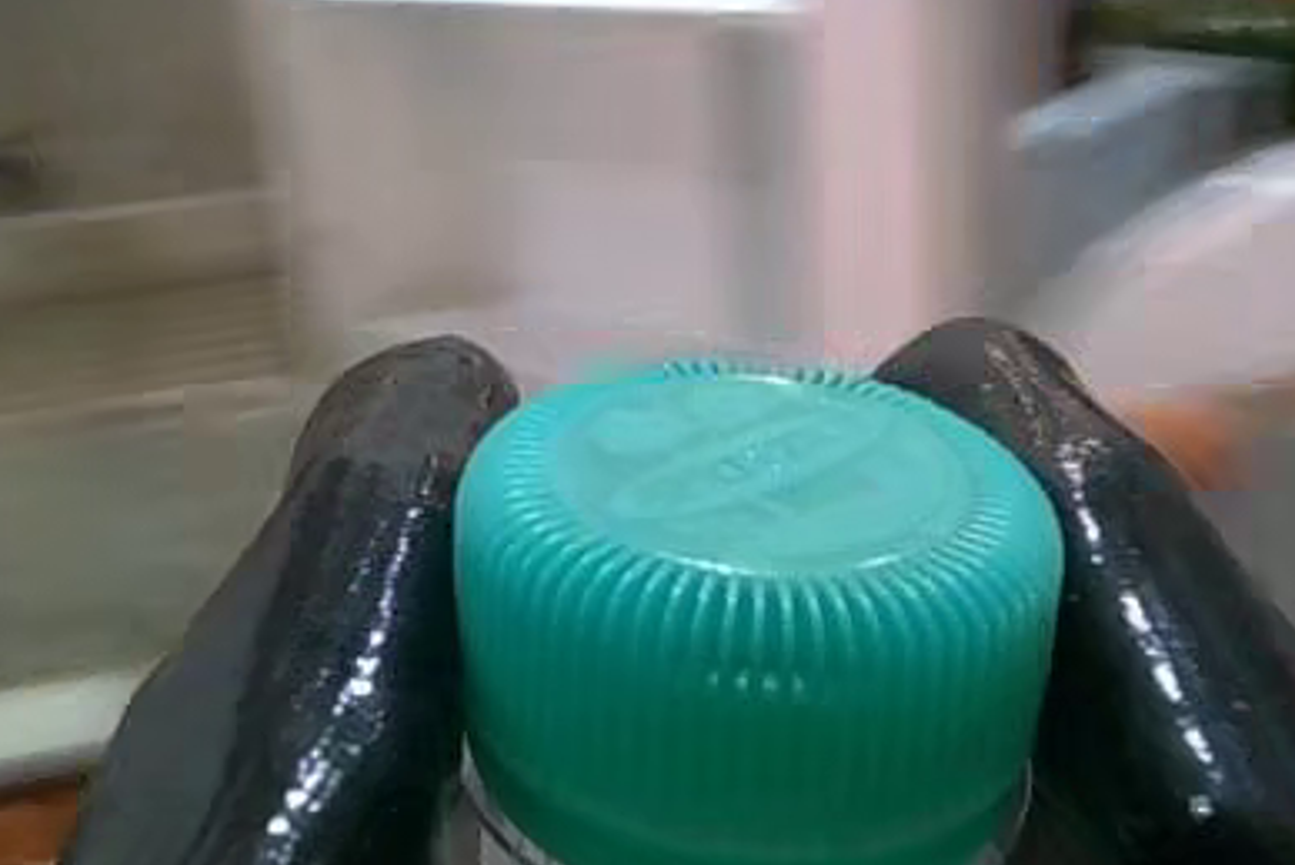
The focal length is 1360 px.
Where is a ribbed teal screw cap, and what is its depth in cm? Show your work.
Position in the image: (755, 589)
Opposite edges: (465, 641), (1049, 641)
Size in the image = 1049 - 465 = 584 px
Real size ~ 2.8 cm
Distance from the camera = focal length * real size / size in the image = 1360 * 2.8 / 584 = 6.5 cm
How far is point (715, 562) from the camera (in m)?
0.063
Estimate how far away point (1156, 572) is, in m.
0.068
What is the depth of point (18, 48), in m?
0.870
